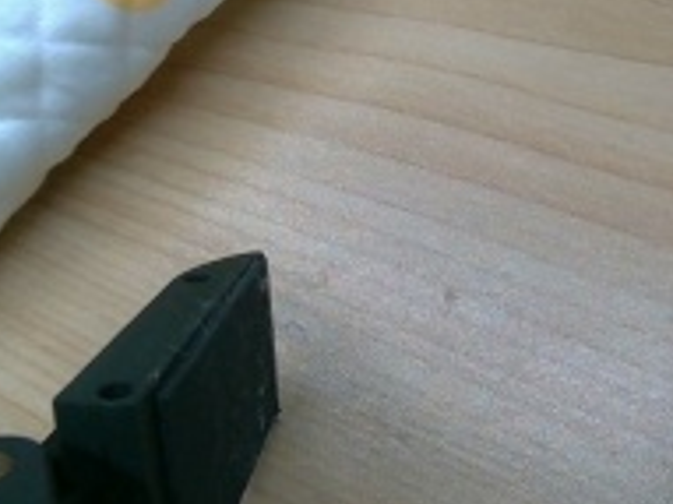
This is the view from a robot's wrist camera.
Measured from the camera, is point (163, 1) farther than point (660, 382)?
Yes.
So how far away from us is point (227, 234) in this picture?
121mm.
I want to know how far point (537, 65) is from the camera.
130mm.
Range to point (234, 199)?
124mm.
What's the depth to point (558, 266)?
110mm.
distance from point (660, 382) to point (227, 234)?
68mm.
